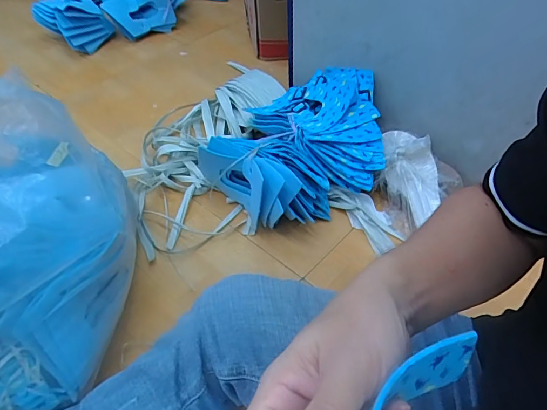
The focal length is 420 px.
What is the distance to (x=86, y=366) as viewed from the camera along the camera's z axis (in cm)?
51.7

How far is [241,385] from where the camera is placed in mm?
434

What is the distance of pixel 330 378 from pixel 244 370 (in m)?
0.267

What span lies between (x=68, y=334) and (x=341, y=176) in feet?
1.596

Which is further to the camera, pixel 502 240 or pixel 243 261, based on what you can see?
pixel 243 261

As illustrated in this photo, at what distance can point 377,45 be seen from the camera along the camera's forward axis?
757 mm

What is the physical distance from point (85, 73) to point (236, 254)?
782 millimetres

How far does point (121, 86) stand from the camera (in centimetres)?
113.9

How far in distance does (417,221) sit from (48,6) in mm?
1156

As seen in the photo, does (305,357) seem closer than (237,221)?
Yes

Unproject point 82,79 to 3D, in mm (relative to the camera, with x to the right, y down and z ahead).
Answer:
(-510, -337, 1152)

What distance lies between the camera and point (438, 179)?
2.328 ft

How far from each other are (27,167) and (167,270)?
1.095ft

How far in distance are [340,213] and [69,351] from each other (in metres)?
0.469

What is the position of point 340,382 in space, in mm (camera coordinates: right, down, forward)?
(30, 80, 185)

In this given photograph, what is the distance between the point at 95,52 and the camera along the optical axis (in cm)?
124.5

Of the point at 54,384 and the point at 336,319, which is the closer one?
the point at 336,319

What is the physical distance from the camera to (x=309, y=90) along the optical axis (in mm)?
819

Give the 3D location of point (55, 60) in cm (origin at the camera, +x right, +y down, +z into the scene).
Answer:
(-61.8, -41.2, 122.4)

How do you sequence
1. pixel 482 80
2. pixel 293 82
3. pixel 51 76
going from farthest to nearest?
1. pixel 51 76
2. pixel 293 82
3. pixel 482 80

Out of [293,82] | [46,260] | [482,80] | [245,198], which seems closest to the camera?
[46,260]

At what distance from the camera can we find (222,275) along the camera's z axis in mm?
689

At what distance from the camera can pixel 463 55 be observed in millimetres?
615
